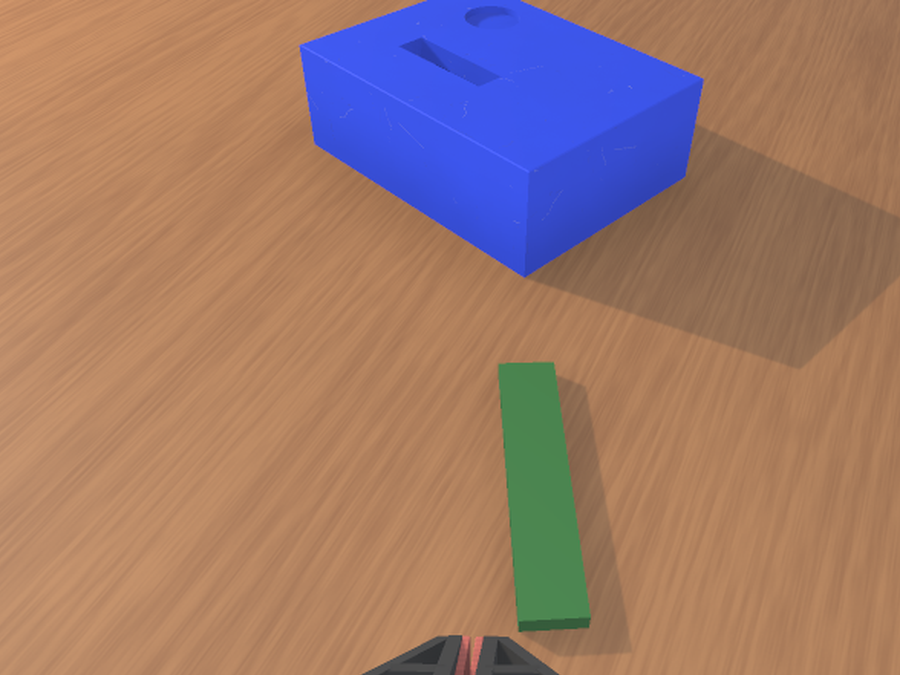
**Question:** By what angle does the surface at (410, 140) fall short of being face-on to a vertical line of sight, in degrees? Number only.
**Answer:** 90

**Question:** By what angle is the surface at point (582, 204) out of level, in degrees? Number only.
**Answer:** 90

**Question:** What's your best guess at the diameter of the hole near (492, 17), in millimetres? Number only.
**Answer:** 27

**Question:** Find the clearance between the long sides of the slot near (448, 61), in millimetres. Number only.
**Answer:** 14

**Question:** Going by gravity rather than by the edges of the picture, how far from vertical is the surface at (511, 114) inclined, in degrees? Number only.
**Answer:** 90

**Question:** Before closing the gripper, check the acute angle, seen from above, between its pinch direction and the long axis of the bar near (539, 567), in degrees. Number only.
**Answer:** 85

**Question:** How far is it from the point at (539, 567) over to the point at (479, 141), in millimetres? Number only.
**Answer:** 172

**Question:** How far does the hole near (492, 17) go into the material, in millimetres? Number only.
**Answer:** 3

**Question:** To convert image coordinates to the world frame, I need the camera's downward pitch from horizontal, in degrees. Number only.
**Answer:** 43

